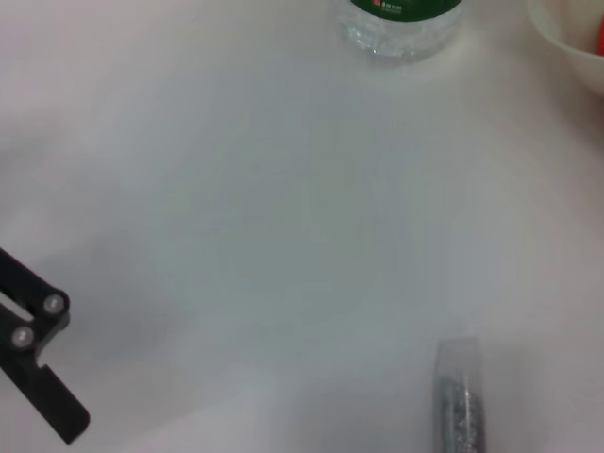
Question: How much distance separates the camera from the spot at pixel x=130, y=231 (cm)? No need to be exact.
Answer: Approximately 23 cm.

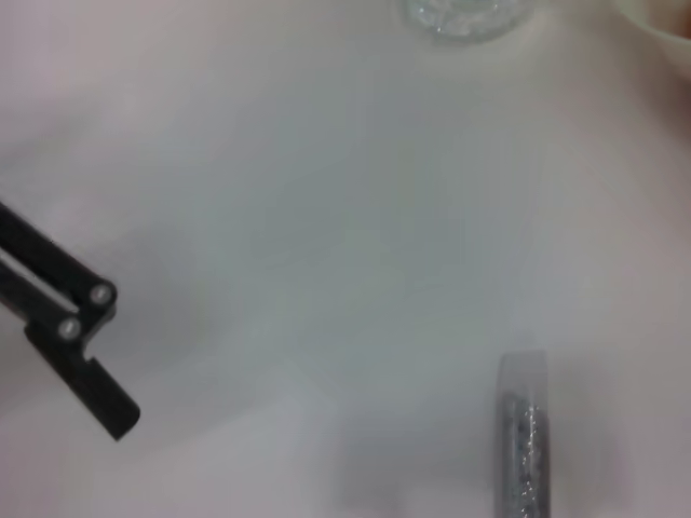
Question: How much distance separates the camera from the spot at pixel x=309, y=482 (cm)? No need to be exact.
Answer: Approximately 21 cm.

